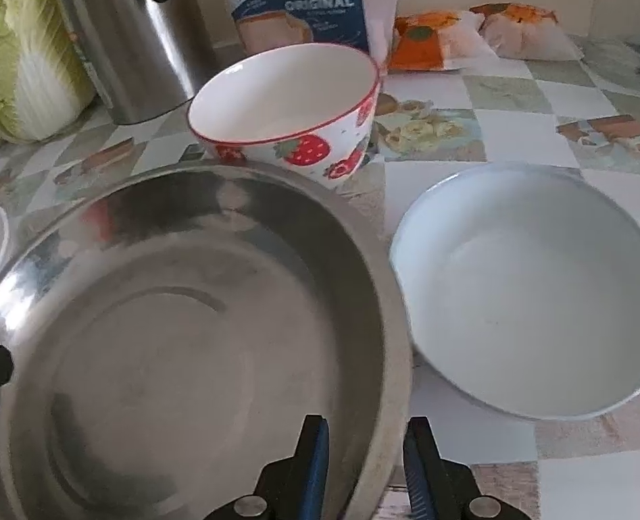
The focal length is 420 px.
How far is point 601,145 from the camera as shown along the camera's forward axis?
24.7 cm

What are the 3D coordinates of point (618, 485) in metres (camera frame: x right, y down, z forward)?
(0.127, 0.093, 0.124)

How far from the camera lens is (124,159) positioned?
32.8cm

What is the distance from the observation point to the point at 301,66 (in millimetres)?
262

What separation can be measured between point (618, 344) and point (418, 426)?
0.314ft

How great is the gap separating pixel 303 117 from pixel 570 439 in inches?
10.01

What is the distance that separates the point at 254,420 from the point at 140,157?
0.262m

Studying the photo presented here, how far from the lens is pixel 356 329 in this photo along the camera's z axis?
0.477 feet

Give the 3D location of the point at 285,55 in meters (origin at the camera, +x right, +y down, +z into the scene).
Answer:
(-0.026, -0.141, 0.261)

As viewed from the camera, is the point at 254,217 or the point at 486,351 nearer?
the point at 486,351

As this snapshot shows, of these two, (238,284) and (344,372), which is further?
(238,284)

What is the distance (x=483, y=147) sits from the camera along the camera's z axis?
258 mm

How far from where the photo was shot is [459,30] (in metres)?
0.300

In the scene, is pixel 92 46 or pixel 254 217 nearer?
pixel 254 217

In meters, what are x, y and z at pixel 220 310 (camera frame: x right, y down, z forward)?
(-0.045, 0.022, 0.184)

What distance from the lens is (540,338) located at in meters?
0.156

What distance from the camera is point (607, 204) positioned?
0.149 m

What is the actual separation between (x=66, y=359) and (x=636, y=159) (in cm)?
38.8

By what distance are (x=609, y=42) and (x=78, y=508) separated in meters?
0.534

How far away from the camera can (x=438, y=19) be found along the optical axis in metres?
0.311

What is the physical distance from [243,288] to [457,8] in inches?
16.30

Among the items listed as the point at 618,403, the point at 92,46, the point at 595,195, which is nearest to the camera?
the point at 618,403

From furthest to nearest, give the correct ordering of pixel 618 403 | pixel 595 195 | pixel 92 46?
pixel 92 46, pixel 595 195, pixel 618 403
